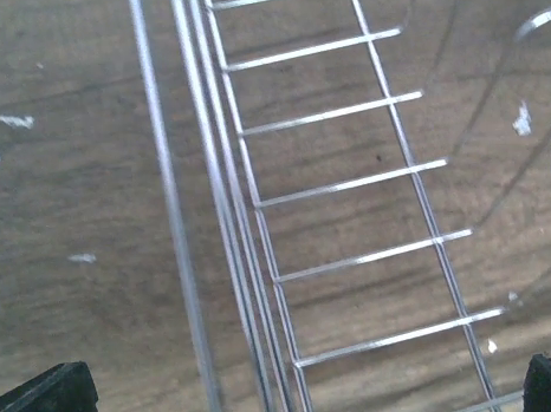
the dish rack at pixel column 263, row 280 horizontal side vs hand = left
tool tip to the dish rack along axis = 0.093 m
